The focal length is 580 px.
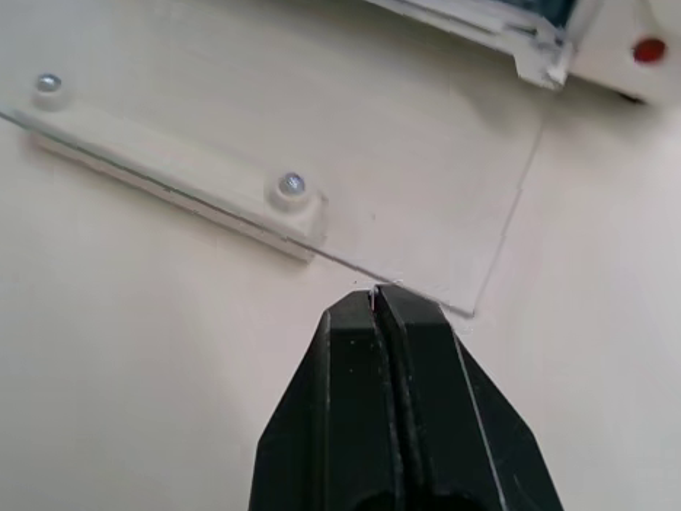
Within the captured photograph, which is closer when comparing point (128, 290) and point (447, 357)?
point (447, 357)

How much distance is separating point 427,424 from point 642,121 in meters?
0.24

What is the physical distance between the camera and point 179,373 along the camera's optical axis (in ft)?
0.59

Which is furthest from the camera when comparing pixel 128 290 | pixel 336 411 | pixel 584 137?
pixel 584 137

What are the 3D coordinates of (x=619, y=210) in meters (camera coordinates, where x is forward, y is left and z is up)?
(0.221, -0.109, 0.018)

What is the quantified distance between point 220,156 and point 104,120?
4.8 centimetres

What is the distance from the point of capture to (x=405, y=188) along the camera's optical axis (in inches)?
8.78

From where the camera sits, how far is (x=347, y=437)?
6.1 cm

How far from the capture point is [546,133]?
0.798ft

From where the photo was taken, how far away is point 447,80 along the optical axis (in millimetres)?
259

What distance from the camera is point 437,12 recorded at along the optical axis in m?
0.24

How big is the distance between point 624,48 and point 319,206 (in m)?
0.14

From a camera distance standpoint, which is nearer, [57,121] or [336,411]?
[336,411]

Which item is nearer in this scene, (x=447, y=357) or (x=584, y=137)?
(x=447, y=357)

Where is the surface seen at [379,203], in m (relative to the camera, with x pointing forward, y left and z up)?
(0.219, -0.015, 0.020)

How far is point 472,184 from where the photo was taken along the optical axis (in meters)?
0.23

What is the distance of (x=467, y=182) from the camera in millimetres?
226

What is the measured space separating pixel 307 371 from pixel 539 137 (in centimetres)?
20.0

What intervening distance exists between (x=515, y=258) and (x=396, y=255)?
1.71 inches

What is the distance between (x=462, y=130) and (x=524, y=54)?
1.57 inches

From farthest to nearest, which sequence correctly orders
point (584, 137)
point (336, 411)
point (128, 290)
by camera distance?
point (584, 137), point (128, 290), point (336, 411)

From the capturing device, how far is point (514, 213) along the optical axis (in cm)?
21.9

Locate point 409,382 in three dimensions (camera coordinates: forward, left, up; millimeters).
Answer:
(67, -8, -15)
